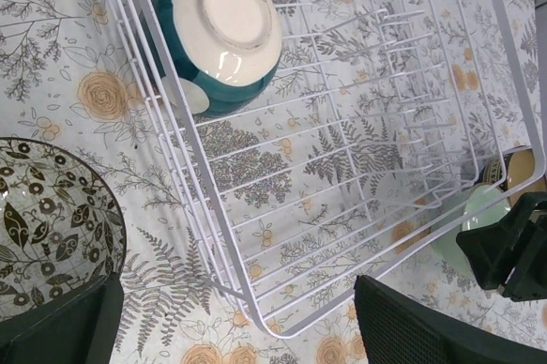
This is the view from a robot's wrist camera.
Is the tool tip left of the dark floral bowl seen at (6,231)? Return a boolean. false
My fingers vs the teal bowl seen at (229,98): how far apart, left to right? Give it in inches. 0.3 to the left
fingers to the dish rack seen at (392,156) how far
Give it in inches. 15.8
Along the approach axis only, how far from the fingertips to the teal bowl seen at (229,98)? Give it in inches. 7.4
